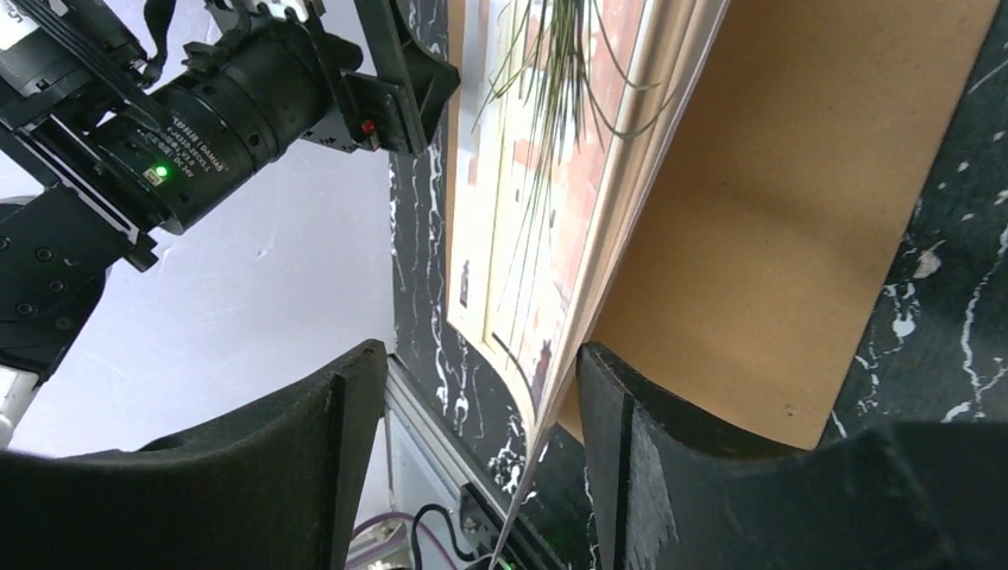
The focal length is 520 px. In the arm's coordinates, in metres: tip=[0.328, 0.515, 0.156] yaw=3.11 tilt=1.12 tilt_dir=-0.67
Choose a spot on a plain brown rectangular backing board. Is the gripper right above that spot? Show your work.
Plain brown rectangular backing board: pixel (786, 192)
Spot straight below the gripper: (747, 281)
Error right in the picture: about 0.011 m
Error up in the picture: about 0.038 m
Picture right, in the arm's axes = (cos(yaw), sin(yaw)) = (cos(3.11), sin(3.11)) = (-1.000, 0.032)
Picture up, in the arm's axes = (-sin(yaw), cos(yaw)) = (-0.032, -1.000)
Move = error right * picture right + error up * picture up = 0.011 * (-1.000, 0.032) + 0.038 * (-0.032, -1.000) = (-0.012, -0.038) m
New position = tip + move = (0.328, 0.515) + (-0.012, -0.038) = (0.316, 0.477) m
Length of the move = sqrt((-0.012)^2 + (-0.038)^2) = 0.040 m
Lined up (within 0.02 m)? 0.040 >= 0.02, so no
